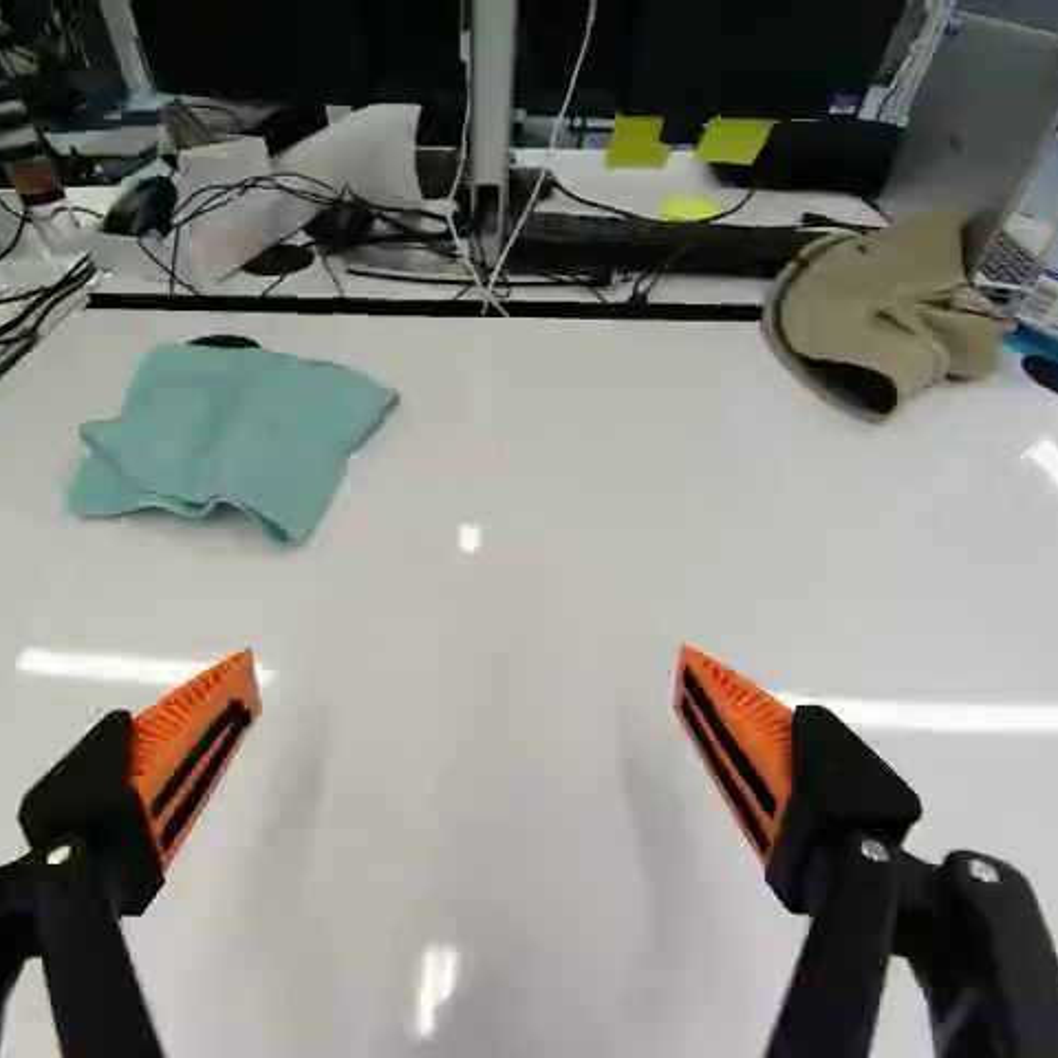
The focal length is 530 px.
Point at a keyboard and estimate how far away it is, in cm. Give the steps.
Location: (558, 241)
Opposite edges: (517, 240), (797, 253)
Size in the image = sqrt((797 - 517)^2 + (253 - 240)^2) = 280 px
Actual size ≈ 32.3 cm
Distance = focal length * actual size / size in the image = 530 * 32.3 / 280 = 61.1 cm
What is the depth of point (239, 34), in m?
0.48
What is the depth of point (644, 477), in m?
0.39
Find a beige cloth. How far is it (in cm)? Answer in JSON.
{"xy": [876, 318], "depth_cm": 50.5}
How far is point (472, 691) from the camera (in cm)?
28.1
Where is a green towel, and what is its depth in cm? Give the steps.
Location: (254, 430)
Opposite edges: (94, 421), (347, 457)
Size in the image = sqrt((347 - 94)^2 + (457 - 421)^2) = 256 px
Actual size ≈ 18.9 cm
Distance = focal length * actual size / size in the image = 530 * 18.9 / 256 = 39.1 cm
